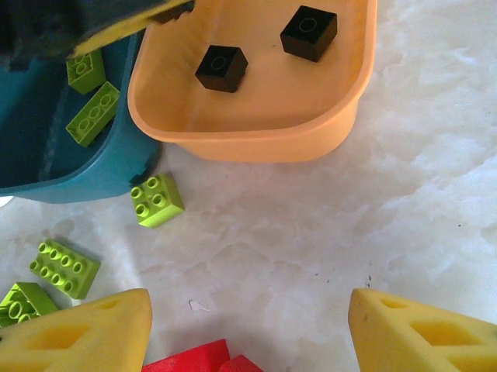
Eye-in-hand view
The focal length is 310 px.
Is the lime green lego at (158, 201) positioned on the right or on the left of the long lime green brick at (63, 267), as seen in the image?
Right
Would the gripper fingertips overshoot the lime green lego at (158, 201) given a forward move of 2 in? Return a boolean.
False
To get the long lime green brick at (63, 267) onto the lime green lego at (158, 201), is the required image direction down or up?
Up
